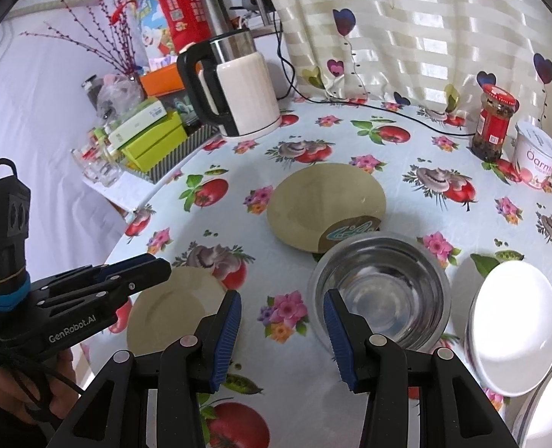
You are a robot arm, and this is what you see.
**closer to camera: the fruit-print tablecloth at (414, 159) or the spot at (225, 107)?**
The fruit-print tablecloth at (414, 159)

**Which one's nearer, the shiny steel bowl at (381, 294) or the spot at (291, 267)?**
The shiny steel bowl at (381, 294)

**So how far away from us is the spot at (153, 360) in this picture? [millimeters]**
67 millimetres

